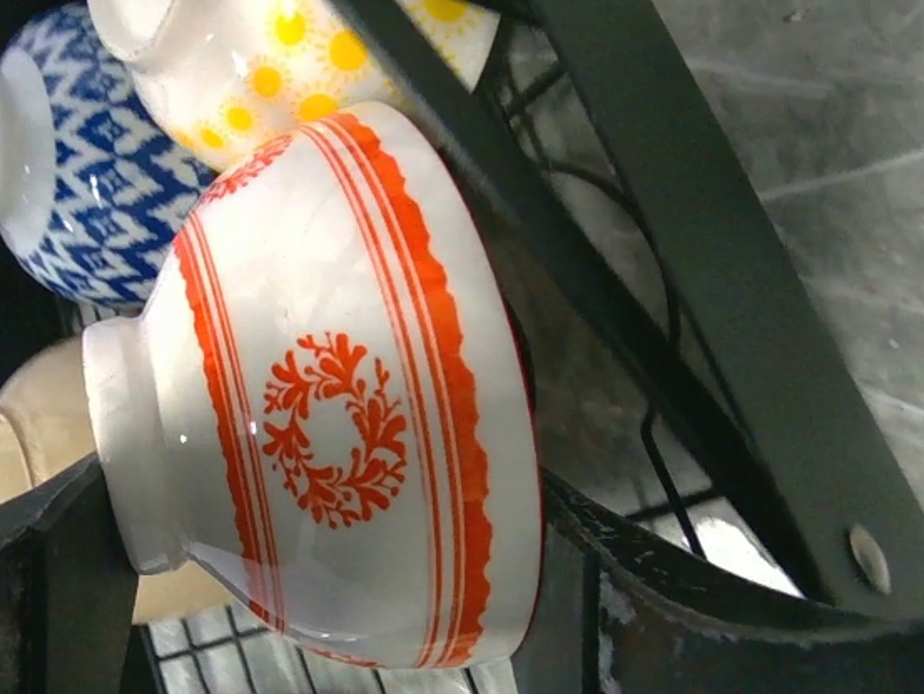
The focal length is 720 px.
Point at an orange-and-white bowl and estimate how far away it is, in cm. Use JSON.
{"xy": [306, 390], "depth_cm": 10.3}
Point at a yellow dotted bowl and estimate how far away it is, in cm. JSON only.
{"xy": [246, 59], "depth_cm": 14.9}
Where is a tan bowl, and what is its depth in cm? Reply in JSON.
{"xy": [35, 423], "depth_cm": 22.3}
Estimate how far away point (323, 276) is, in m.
0.103
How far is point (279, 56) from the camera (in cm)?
14.4
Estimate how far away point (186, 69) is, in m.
0.159
